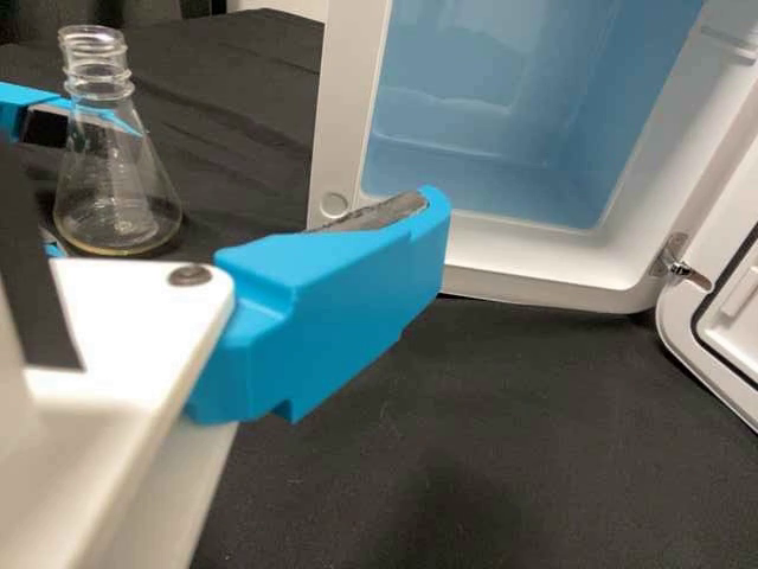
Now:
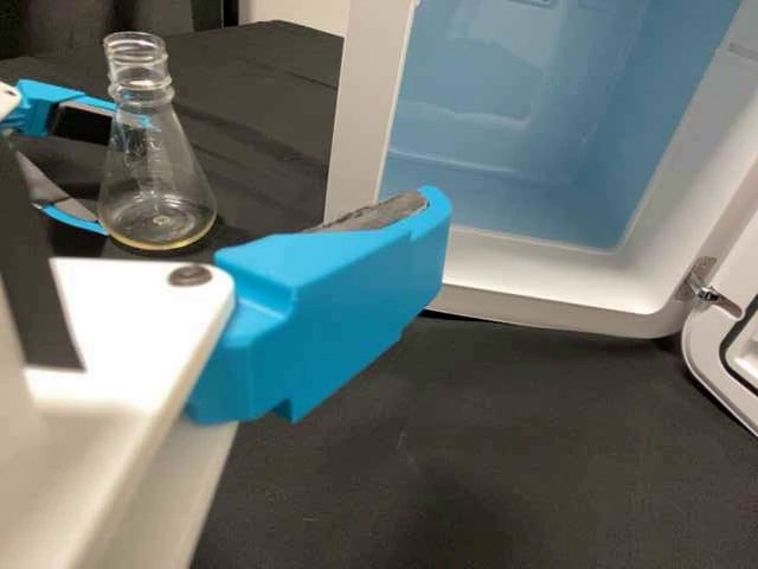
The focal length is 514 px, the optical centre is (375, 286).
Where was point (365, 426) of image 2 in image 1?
[351, 401]
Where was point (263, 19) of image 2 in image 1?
[251, 7]
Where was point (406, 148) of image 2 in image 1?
[388, 132]
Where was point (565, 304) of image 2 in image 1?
[545, 282]
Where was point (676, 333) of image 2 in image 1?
[651, 308]
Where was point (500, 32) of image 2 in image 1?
[480, 16]
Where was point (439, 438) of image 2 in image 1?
[423, 411]
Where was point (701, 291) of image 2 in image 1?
[674, 265]
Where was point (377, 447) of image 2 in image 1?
[363, 421]
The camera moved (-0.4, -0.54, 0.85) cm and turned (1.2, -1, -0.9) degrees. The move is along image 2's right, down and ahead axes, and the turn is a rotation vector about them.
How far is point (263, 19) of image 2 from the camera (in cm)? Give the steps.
Match in image 1: (251, 7)
Lens distortion: small
Corrected for the turn = (251, 7) rotated by (-1.2, 1, 0.9) degrees = (266, 20)
Shift in x = 266 - 263 = 3 px, too small to triangulate
Depth ~ 100.4 cm
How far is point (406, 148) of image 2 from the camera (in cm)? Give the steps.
Match in image 1: (388, 132)
Lens distortion: small
Corrected for the turn = (388, 132) rotated by (-1.2, 1, 0.9) degrees = (399, 144)
Shift in x = 399 - 406 = -7 px, too small to triangulate
Depth ~ 49.8 cm
